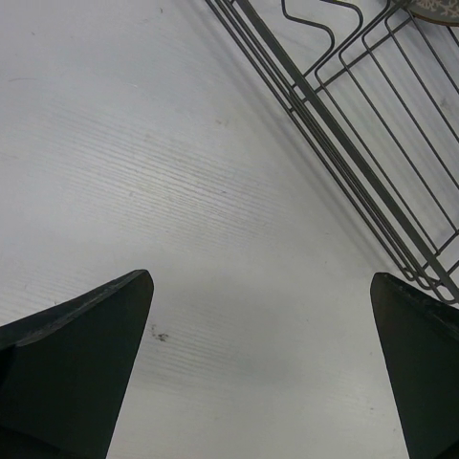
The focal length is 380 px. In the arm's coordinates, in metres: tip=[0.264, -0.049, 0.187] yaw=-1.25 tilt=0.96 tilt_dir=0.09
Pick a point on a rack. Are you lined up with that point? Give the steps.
Rack: pixel (430, 121)
Spot straight below the gripper: (204, 262)
Offset right in the picture ≈ 0.221 m
Offset up in the picture ≈ 0.141 m
Picture right, in the arm's axes = (cos(yaw), sin(yaw)) = (cos(-1.25), sin(-1.25)) = (0.315, -0.949)
Picture up, in the arm's axes = (-sin(yaw), cos(yaw)) = (0.949, 0.315)
Move = offset right × picture right + offset up × picture up = 0.221 × (0.315, -0.949) + 0.141 × (0.949, 0.315) = (0.203, -0.165) m
New position = tip + move = (0.264, -0.049) + (0.203, -0.165) = (0.467, -0.214) m
Length of the move = √(0.203² + (-0.165)²) = 0.262 m
Lined up (within 0.02 m)? 0.262 ≥ 0.02, so no
